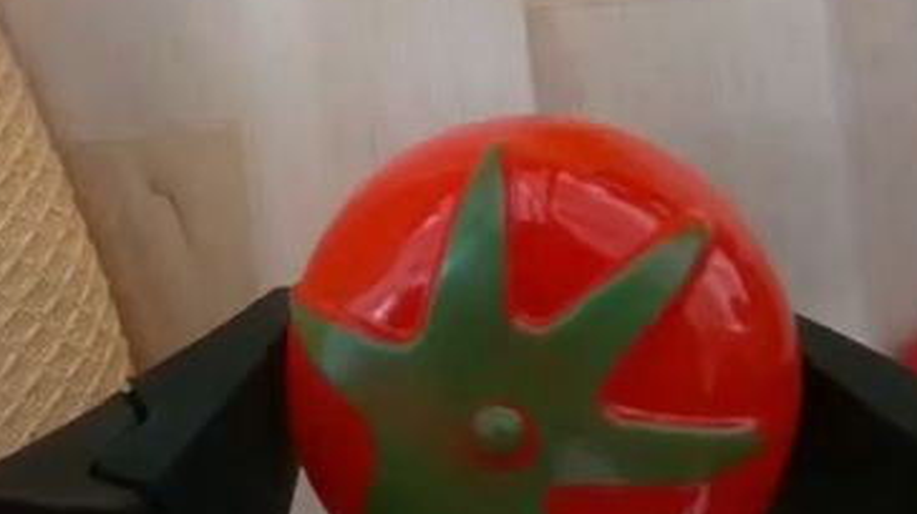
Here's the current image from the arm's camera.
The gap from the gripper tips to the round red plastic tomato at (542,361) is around 36 millimeters.
